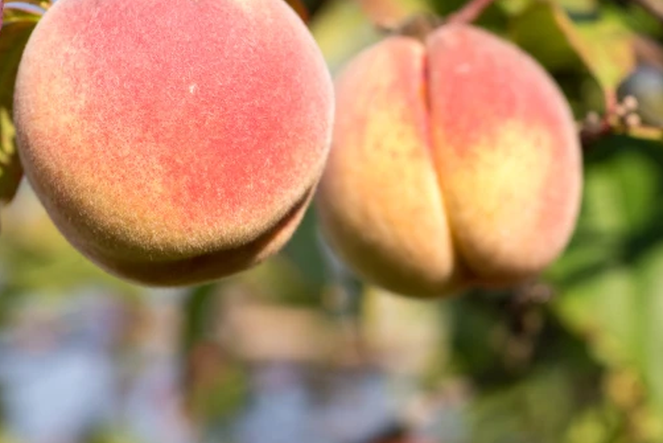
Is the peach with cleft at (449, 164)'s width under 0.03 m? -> No.
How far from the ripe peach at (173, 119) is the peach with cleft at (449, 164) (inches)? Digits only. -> 3.5
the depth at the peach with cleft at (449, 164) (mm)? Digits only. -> 385
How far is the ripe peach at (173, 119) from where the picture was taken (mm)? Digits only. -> 322
